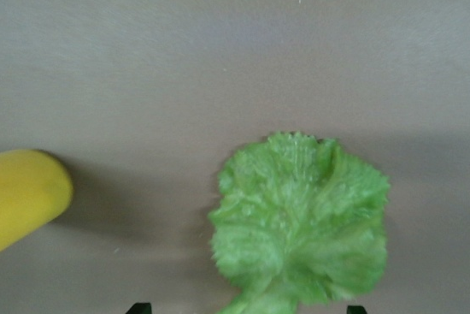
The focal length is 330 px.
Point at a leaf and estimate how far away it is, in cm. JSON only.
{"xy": [297, 233], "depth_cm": 21.5}
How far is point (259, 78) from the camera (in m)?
0.200
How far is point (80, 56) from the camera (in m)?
0.192
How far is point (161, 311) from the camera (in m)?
0.242
